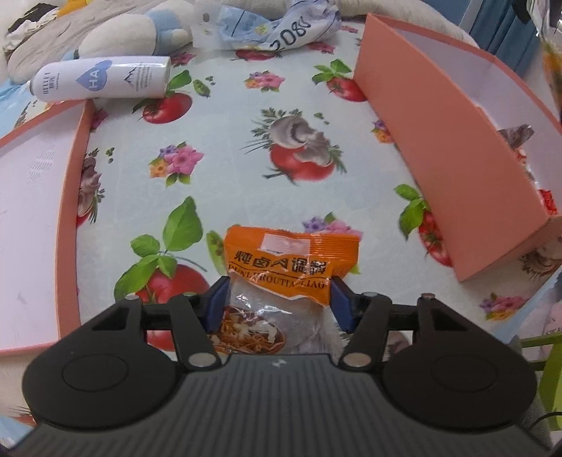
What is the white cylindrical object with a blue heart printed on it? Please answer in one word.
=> Can
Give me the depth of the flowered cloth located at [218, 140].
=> About 272 mm
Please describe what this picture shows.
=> A black gripper is positioned around an orange and clear packet on a table covered with a cloth patterned with vegetables and flowers, with a pink open box, a white can and a plush toy nearby.
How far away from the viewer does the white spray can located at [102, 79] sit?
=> About 238 mm
